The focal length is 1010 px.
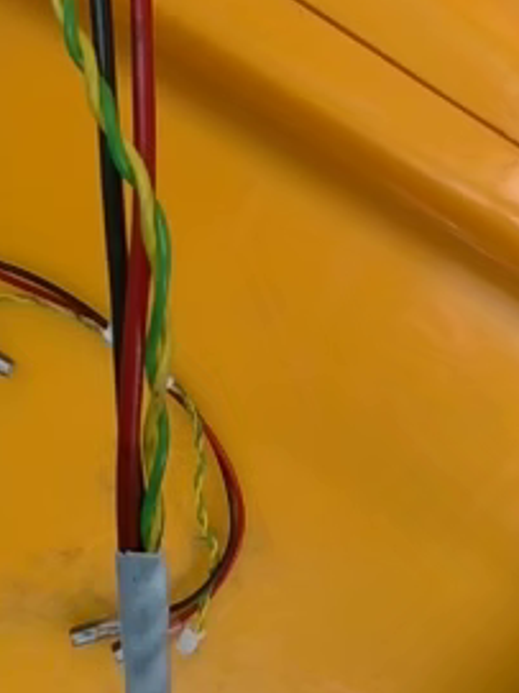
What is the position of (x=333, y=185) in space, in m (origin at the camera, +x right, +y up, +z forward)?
(0.019, 0.043, 0.268)

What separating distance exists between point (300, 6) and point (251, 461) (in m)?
0.138

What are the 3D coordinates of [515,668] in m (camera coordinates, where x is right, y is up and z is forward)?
(0.077, -0.098, 0.327)

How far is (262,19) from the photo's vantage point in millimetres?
190

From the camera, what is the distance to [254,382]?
0.923 feet

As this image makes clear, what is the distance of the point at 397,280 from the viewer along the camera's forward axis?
0.279 meters

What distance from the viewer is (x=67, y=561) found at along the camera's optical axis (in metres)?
0.288

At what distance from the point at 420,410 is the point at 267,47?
0.436 feet

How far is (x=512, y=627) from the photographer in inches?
12.67

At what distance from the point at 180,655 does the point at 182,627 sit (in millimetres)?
12

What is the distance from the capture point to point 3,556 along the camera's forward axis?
284 mm

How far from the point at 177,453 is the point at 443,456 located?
0.252 ft

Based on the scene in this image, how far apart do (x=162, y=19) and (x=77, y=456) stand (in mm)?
133

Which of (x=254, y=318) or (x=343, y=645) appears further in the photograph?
(x=343, y=645)

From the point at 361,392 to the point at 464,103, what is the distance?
10.5cm

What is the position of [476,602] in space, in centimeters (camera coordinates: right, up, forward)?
(6.4, -7.6, 31.7)

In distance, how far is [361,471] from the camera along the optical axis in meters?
0.296

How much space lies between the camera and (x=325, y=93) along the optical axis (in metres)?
0.197

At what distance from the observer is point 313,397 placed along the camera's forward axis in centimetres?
28.6
